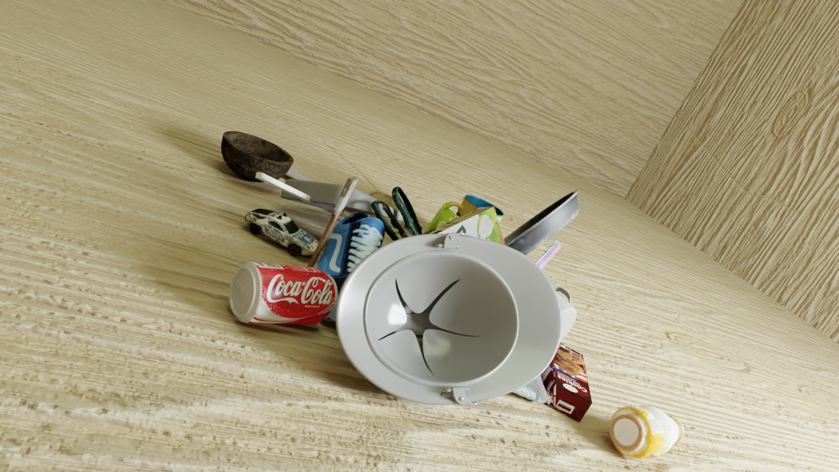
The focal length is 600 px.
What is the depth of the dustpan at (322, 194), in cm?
92.1
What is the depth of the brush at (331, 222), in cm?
77.8
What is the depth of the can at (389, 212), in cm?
112.1
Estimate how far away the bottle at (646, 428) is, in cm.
75.5
